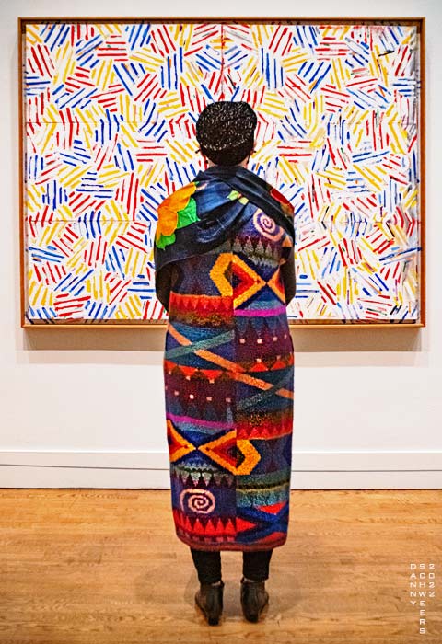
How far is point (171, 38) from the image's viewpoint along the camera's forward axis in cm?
308

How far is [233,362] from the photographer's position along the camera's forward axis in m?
1.82

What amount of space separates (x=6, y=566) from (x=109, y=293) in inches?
50.3

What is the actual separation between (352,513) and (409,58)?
1986mm

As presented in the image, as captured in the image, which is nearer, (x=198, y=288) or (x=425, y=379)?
(x=198, y=288)

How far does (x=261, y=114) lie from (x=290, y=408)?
1652 mm

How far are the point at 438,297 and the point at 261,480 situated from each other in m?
1.72

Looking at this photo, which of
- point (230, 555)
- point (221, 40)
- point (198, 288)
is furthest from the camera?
point (221, 40)

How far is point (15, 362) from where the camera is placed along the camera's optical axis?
10.6 feet

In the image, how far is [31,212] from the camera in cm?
314

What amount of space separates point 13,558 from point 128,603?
54 cm

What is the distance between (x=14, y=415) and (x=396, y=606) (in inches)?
76.2

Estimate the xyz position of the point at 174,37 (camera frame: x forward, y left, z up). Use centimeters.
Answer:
(308, 20, 125)

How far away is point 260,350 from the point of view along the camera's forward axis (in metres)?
1.82

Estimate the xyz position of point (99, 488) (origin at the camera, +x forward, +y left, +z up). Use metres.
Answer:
(3.18, 0.55, -0.76)

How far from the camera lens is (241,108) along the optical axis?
73.2 inches

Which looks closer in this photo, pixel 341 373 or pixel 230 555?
pixel 230 555

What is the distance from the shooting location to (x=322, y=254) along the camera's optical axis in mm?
3119

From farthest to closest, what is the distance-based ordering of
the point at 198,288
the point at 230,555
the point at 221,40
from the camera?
the point at 221,40
the point at 230,555
the point at 198,288

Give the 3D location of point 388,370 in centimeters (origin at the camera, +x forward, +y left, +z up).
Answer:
(321, -77, -22)

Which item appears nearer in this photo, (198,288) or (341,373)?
(198,288)

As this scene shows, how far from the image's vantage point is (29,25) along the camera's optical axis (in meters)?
3.09

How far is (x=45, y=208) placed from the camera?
10.3 ft
